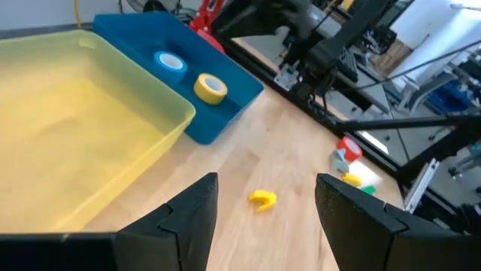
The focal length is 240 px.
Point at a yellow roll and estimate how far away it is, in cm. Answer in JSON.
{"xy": [209, 86], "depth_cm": 45.6}
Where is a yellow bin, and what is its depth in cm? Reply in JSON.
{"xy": [94, 119], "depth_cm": 31.4}
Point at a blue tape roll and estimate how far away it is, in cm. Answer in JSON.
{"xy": [170, 64], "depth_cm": 43.8}
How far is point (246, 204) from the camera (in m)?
0.348
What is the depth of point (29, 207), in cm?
21.7
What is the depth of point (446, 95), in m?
4.217
